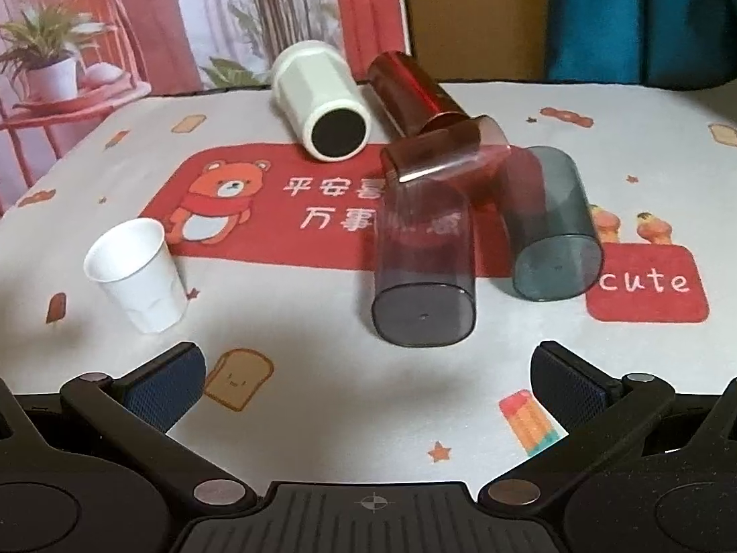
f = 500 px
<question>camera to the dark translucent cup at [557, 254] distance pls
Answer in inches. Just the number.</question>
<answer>11.5</answer>
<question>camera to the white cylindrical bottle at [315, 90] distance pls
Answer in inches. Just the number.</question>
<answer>18.2</answer>
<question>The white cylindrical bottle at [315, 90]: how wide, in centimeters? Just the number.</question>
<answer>7.4</answer>
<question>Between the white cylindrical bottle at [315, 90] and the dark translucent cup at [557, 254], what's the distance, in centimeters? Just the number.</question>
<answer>28.0</answer>
